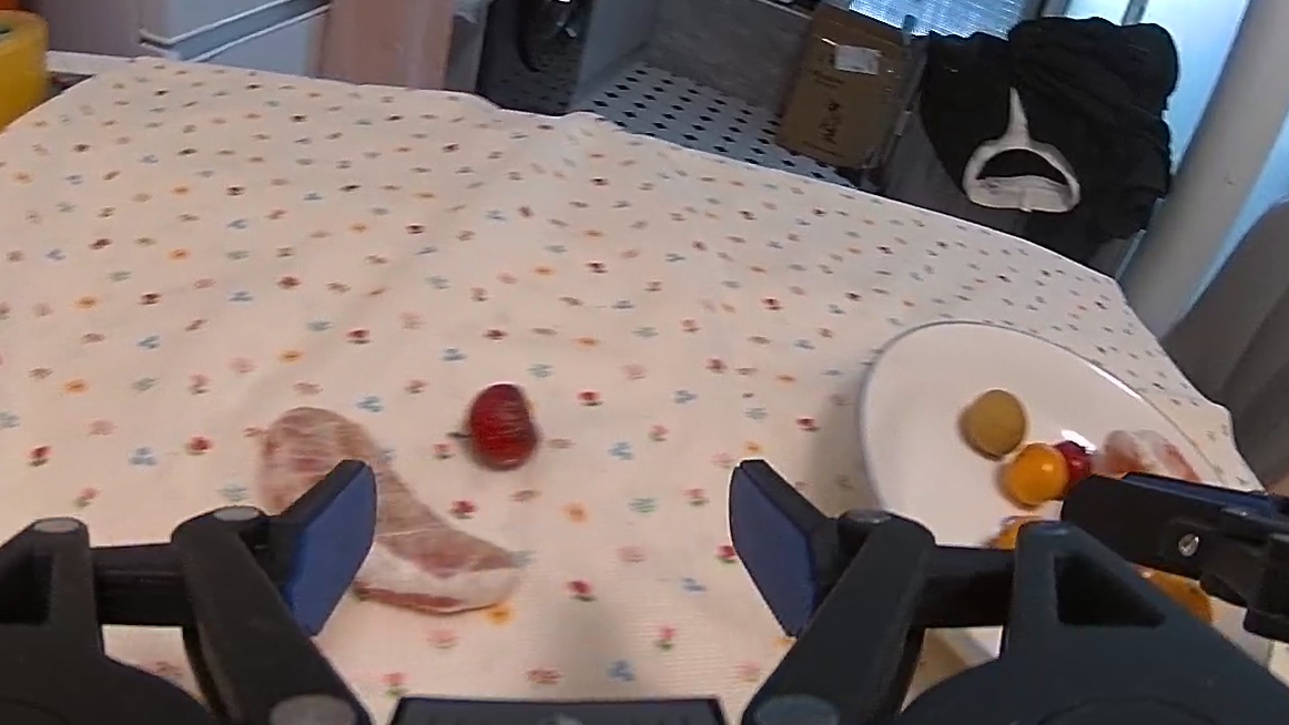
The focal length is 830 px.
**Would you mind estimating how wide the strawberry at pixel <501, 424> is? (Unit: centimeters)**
2.2 cm

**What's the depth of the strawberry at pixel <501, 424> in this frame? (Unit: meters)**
0.259 m

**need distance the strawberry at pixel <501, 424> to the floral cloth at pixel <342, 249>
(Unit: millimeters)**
129 mm

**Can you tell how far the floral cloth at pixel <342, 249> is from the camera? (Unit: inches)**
13.7 in

